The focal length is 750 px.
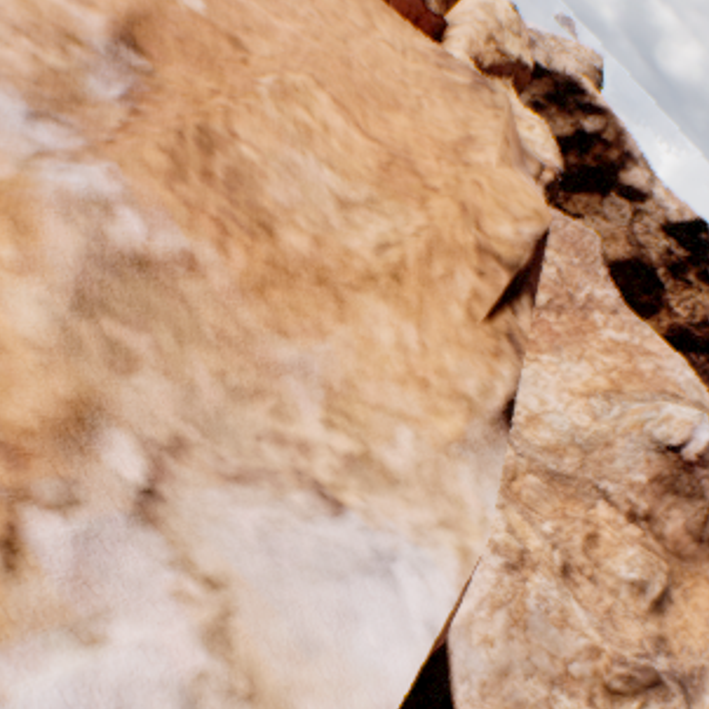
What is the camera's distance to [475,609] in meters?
16.3

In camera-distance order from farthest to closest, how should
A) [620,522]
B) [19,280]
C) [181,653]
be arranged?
[620,522]
[19,280]
[181,653]

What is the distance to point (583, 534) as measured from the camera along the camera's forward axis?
66.9ft

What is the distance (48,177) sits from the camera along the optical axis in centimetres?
455

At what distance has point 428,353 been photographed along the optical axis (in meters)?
6.13

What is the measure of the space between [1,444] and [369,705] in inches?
85.0

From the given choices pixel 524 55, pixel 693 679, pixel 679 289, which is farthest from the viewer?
pixel 679 289

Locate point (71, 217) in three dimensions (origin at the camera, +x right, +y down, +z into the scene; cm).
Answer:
(-171, -80, 453)

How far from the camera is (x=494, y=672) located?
51.2 ft

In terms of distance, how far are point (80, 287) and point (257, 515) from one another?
166 centimetres

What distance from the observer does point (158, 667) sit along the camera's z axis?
115 inches

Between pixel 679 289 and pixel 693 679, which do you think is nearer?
pixel 693 679

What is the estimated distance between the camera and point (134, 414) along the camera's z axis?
4.01 metres

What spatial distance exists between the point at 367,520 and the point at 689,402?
23.2m

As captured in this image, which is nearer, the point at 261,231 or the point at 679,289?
the point at 261,231

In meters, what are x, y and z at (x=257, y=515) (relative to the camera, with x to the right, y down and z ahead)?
(-0.54, 0.90, 4.02)

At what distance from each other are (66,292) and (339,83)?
14.5ft

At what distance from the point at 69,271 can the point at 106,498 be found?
4.93 ft

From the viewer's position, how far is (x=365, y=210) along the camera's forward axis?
22.2 feet

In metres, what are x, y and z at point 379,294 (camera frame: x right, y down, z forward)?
(0.17, -0.43, 6.08)

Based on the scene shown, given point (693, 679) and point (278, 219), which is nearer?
point (278, 219)

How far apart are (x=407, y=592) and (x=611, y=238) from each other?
168 feet

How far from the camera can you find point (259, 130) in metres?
6.38
